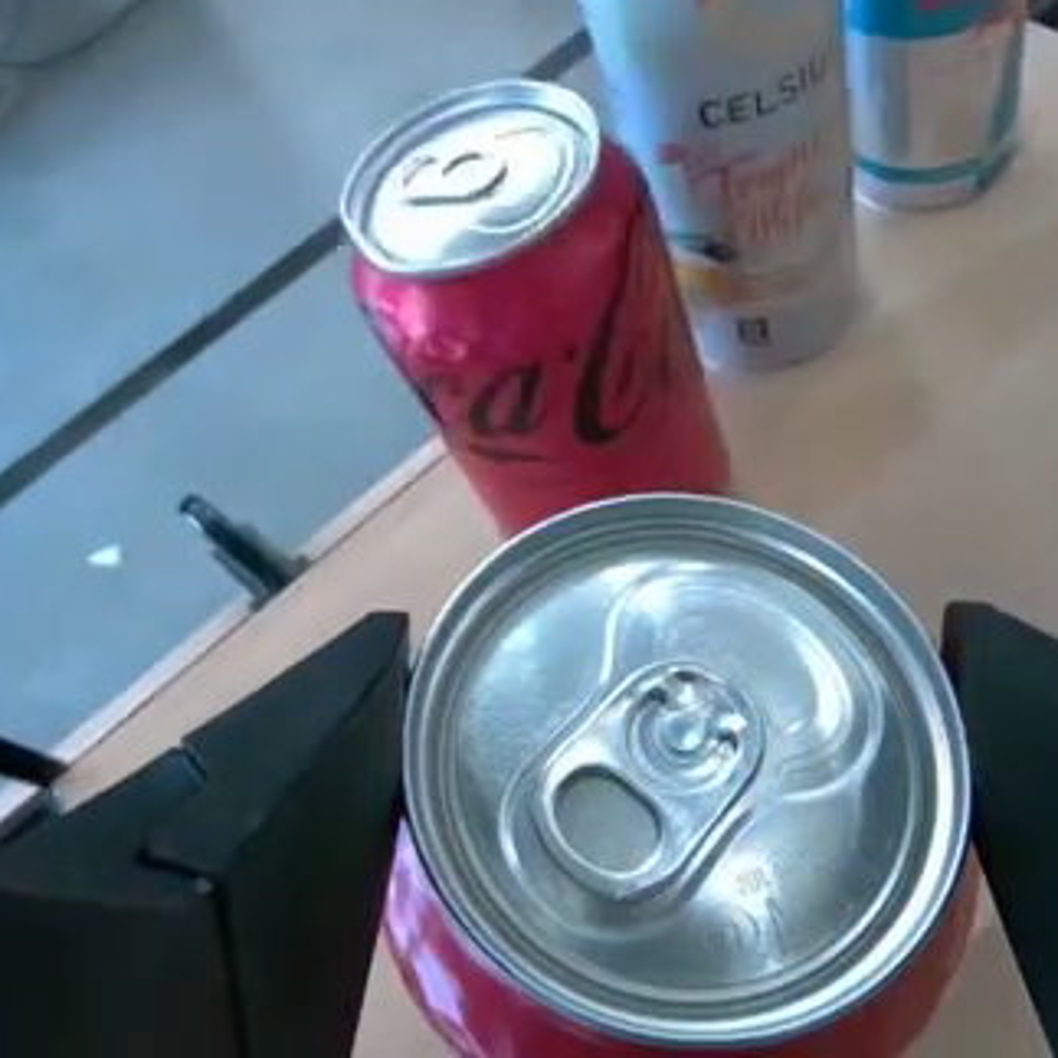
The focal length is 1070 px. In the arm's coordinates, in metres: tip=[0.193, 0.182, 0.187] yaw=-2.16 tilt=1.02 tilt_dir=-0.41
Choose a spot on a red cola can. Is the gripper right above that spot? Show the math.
Red cola can: at (522, 293)
Going straight down, the gripper lands at: (678, 662)
Gap right in the image ≈ -0.032 m
Gap up in the image ≈ 0.098 m
Image right, in the arm's axes = (cos(yaw), sin(yaw)) = (cos(-2.16), sin(-2.16)) = (-0.556, -0.831)
Image up, in the arm's axes = (-sin(yaw), cos(yaw)) = (0.831, -0.556)
Move = gap right * image right + gap up * image up = -0.032 * (-0.556, -0.831) + 0.098 * (0.831, -0.556) = (0.099, -0.028) m
New position = tip + move = (0.193, 0.182) + (0.099, -0.028) = (0.292, 0.154) m
Length of the move = sqrt(0.099^2 + (-0.028)^2) = 0.103 m
Lined up (within 0.02 m)? 0.103 >= 0.02, so no
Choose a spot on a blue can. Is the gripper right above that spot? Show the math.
Blue can: at (935, 27)
Going straight down, the gripper lands at: (678, 662)
Gap right in the image ≈ 0.065 m
Gap up in the image ≈ 0.212 m
Image right, in the arm's axes = (cos(yaw), sin(yaw)) = (cos(-2.16), sin(-2.16)) = (-0.556, -0.831)
Image up, in the arm's axes = (-sin(yaw), cos(yaw)) = (0.831, -0.556)
Move = gap right * image right + gap up * image up = 0.065 * (-0.556, -0.831) + 0.212 * (0.831, -0.556) = (0.140, -0.172) m
New position = tip + move = (0.193, 0.182) + (0.140, -0.172) = (0.333, 0.010) m
Length of the move = sqrt(0.140^2 + (-0.172)^2) = 0.222 m
Lined up (within 0.02 m)? 0.222 >= 0.02, so no
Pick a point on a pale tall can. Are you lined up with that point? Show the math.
Pale tall can: at (722, 106)
Going straight down, the gripper lands at: (678, 662)
Gap right in the image ≈ 0.010 m
Gap up in the image ≈ 0.157 m
Image right, in the arm's axes = (cos(yaw), sin(yaw)) = (cos(-2.16), sin(-2.16)) = (-0.556, -0.831)
Image up, in the arm's axes = (-sin(yaw), cos(yaw)) = (0.831, -0.556)
Move = gap right * image right + gap up * image up = 0.010 * (-0.556, -0.831) + 0.157 * (0.831, -0.556) = (0.125, -0.096) m
New position = tip + move = (0.193, 0.182) + (0.125, -0.096) = (0.318, 0.086) m
Length of the move = sqrt(0.125^2 + (-0.096)^2) = 0.158 m
Lined up (within 0.02 m)? 0.158 >= 0.02, so no
